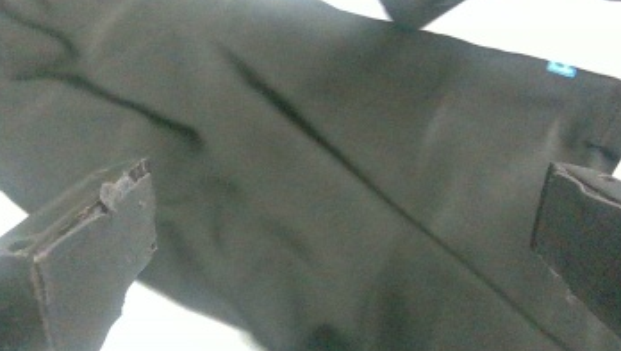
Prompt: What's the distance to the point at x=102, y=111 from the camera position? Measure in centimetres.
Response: 18 centimetres

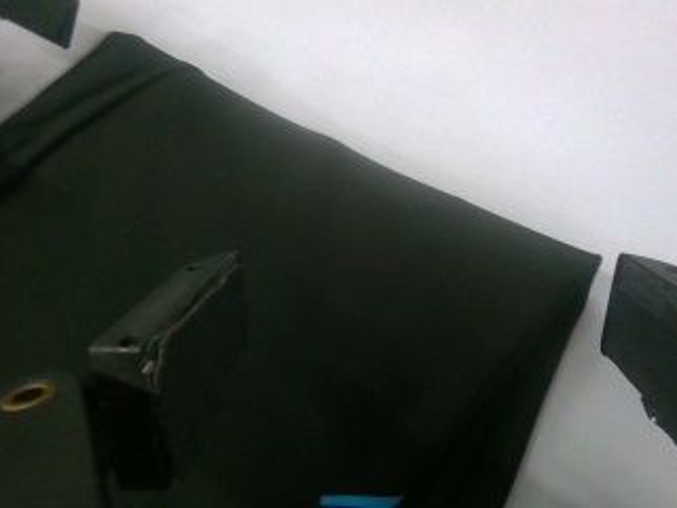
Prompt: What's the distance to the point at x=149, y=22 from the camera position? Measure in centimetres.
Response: 24 centimetres

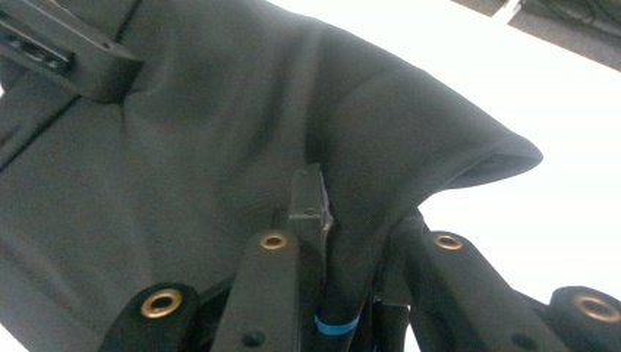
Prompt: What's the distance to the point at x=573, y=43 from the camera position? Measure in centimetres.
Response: 130 centimetres

